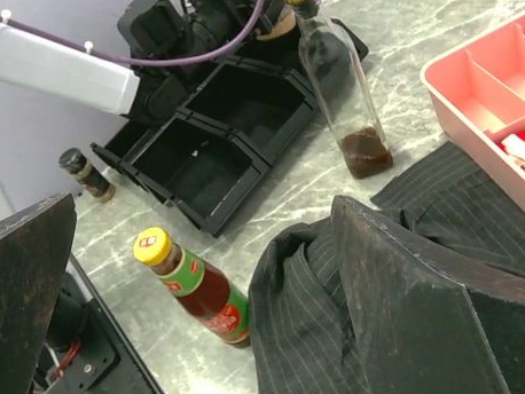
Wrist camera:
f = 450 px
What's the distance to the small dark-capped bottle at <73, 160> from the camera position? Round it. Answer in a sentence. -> The camera is separated from the small dark-capped bottle at <73, 160> by 72 cm.
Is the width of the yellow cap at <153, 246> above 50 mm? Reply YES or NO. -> NO
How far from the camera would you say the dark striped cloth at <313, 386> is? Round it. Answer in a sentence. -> Along the camera's viewing axis, the dark striped cloth at <313, 386> is 39 cm out.
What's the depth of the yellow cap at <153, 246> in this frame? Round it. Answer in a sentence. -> Seen from the camera, the yellow cap at <153, 246> lies at a depth of 39 cm.
